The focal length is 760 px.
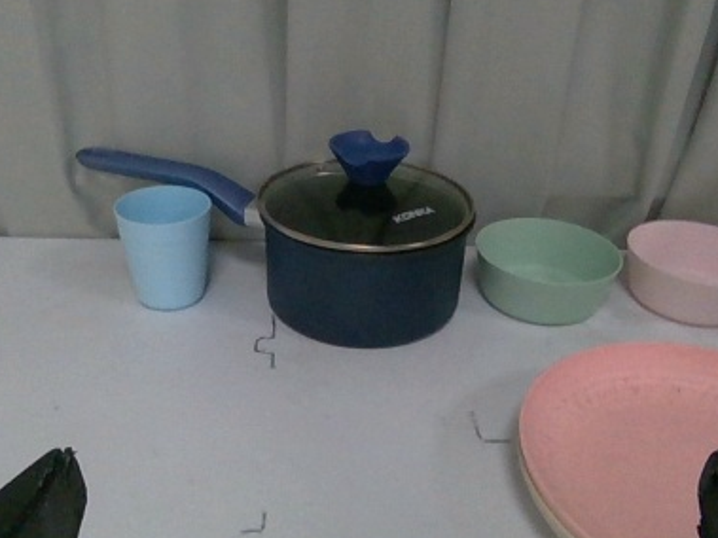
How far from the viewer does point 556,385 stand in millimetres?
499

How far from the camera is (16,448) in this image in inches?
18.18

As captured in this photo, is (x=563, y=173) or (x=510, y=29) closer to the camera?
(x=510, y=29)

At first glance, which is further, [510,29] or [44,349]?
[510,29]

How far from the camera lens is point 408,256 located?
21.17 inches

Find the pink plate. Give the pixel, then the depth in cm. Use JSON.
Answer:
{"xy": [686, 446], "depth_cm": 48.6}

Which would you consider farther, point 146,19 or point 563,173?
point 563,173

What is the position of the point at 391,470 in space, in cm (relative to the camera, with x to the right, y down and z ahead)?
(1.9, 12.4, 46.1)

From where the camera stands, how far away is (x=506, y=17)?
596 millimetres

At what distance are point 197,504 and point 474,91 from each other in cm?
39.4

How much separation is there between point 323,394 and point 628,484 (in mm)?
202

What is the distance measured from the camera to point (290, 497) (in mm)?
438

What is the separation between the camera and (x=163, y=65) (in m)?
0.606

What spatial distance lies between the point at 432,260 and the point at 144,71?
0.280 meters

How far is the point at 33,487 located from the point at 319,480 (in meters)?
0.381

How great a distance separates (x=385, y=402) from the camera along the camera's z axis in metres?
0.520

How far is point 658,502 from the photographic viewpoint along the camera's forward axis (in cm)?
44.1

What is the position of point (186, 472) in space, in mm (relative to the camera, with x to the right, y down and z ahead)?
(-105, 124, 450)
